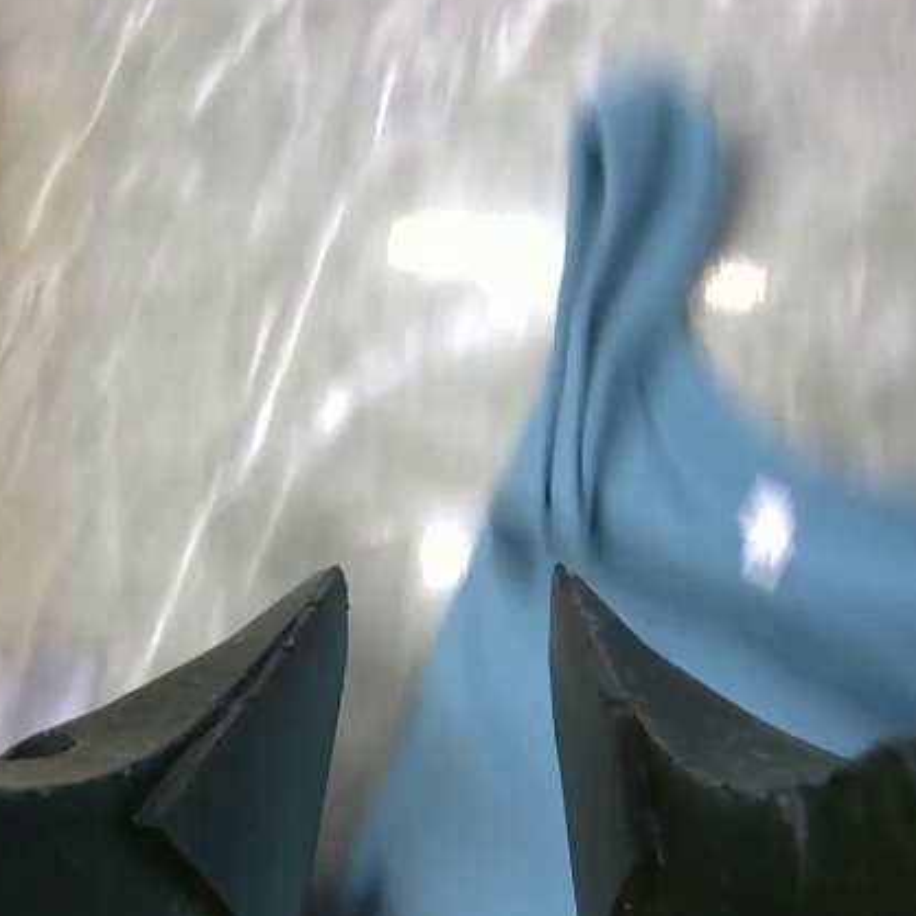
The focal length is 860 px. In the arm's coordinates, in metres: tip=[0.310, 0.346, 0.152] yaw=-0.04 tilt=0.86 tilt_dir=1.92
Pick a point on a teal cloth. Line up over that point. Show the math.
Teal cloth: pixel (903, 616)
Going straight down, the gripper lands at: (638, 506)
Gap right in the picture ~ 0.078 m
Gap up in the picture ~ -0.029 m
Picture right, in the arm's axes = (cos(yaw), sin(yaw)) = (cos(-0.04), sin(-0.04)) = (0.999, -0.040)
Picture up, in the arm's axes = (-sin(yaw), cos(yaw)) = (0.040, 0.999)
Move = gap right * picture right + gap up * picture up = 0.078 * (0.999, -0.040) + (-0.029) * (0.040, 0.999) = (0.077, -0.032) m
Goal = tip + move = (0.310, 0.346) + (0.077, -0.032) = (0.387, 0.314) m
Distance to move = sqrt(0.077**2 + (-0.032)**2) = 0.083 m
Lined up before the move (within 0.02 m)? 0.083 >= 0.02, so no
